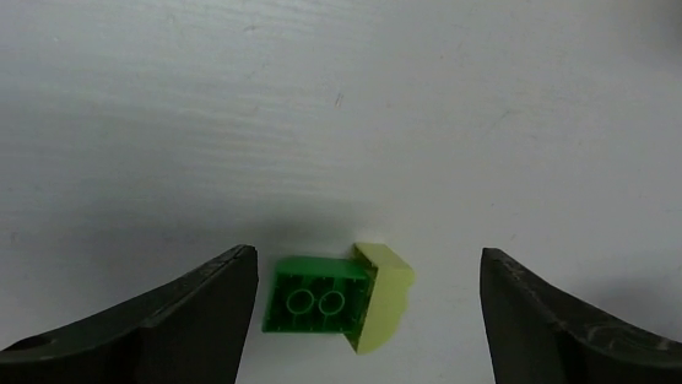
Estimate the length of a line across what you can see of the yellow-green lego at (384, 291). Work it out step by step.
True size ≈ 5.0 cm
Endpoints: (384, 244), (386, 342)
Size in pixels = √((386 - 384)² + (342 - 244)²) = 98 px
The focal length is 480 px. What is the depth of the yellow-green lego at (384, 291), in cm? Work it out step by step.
Depth = focal length × true size / size in pixels = 480 × 5.0 / 98 = 24.5 cm
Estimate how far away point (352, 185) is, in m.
0.24
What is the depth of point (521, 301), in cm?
10.3
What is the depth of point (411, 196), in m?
0.26
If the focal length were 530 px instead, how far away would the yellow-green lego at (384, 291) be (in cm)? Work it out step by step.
Depth = focal length × true size / size in pixels = 530 × 5.0 / 98 = 27.0 cm
